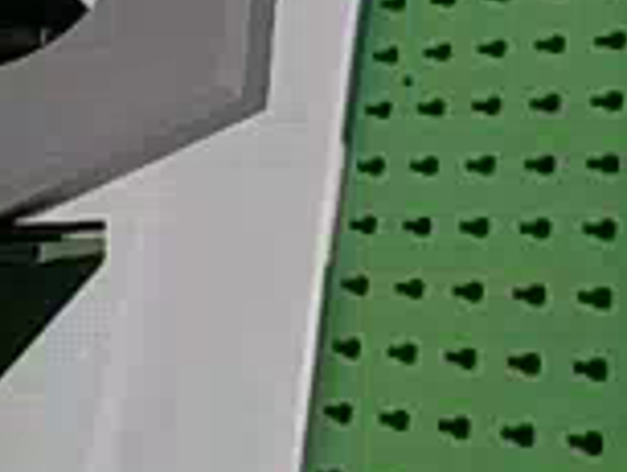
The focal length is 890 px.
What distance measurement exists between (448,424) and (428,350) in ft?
0.185

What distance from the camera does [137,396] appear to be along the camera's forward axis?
0.574 metres

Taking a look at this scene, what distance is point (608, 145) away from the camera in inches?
24.92

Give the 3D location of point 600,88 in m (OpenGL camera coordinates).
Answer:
(0.219, 0.112, -0.645)

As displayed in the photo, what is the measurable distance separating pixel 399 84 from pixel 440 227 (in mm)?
134

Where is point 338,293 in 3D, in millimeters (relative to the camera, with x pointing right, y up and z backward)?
(23, -45, -734)

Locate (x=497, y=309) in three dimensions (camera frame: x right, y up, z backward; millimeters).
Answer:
(139, -55, -657)

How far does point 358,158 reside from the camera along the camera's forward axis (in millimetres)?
751

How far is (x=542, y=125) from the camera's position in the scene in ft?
2.182

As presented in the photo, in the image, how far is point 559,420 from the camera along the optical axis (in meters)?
0.615

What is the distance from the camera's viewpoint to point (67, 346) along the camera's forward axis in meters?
0.540

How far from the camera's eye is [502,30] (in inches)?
27.60

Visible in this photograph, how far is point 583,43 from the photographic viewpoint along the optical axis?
659 millimetres

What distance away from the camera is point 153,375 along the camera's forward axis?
584 mm

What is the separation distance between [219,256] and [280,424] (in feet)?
0.488

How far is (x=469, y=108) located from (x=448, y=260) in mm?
124

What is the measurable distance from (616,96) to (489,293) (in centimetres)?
17.8

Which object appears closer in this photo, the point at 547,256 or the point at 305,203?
the point at 547,256

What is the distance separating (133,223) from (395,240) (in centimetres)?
23.2
